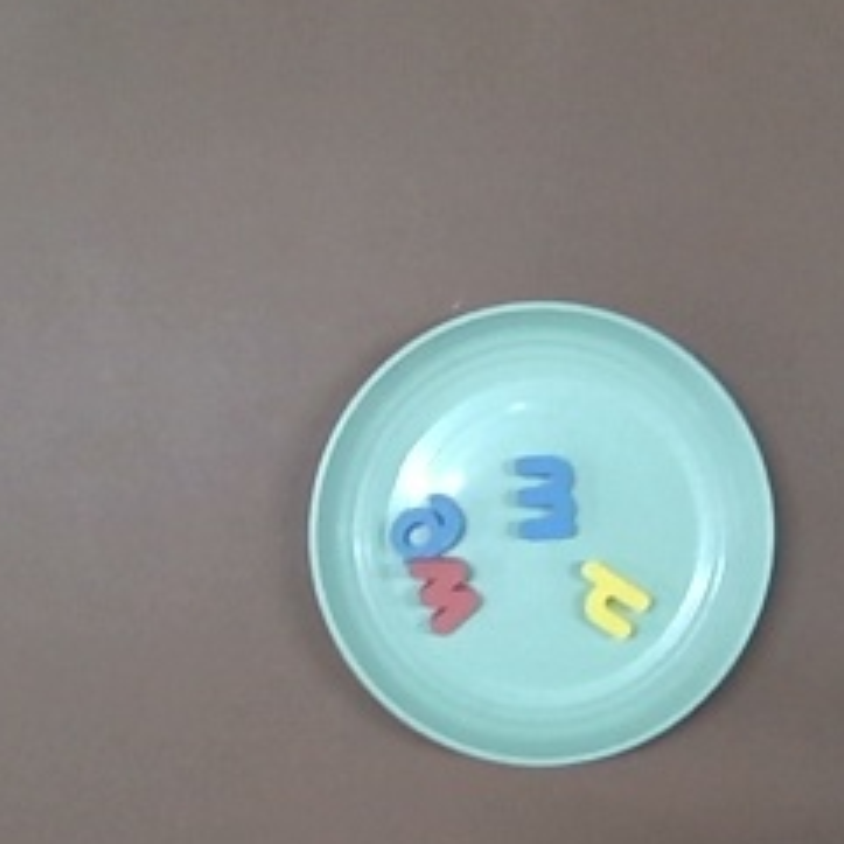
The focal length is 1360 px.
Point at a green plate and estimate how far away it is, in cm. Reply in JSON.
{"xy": [534, 656], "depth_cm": 60.9}
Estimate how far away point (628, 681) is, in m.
0.604
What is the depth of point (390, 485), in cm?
60.5
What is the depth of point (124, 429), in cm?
61.4
